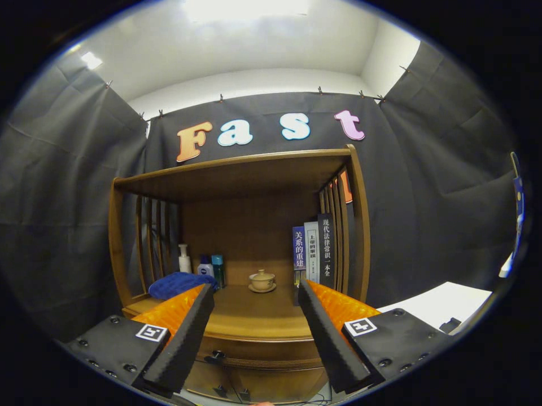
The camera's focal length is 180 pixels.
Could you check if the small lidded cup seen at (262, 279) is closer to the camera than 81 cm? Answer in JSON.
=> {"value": true}
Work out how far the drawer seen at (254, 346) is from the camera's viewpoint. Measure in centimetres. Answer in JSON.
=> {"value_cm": 27.1}
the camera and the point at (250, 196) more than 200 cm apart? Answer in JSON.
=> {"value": false}
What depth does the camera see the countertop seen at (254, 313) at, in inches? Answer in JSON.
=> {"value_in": 16.2}
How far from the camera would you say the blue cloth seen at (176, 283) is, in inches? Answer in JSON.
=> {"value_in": 19.3}
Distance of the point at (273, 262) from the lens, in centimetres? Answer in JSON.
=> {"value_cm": 67.0}
